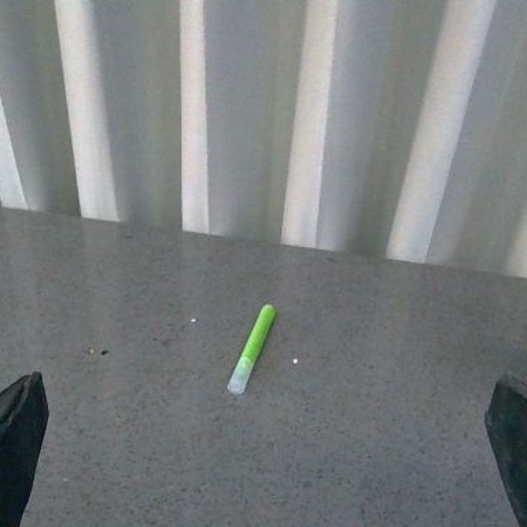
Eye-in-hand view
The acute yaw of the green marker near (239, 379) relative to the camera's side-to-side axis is 75°.
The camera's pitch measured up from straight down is 61°.
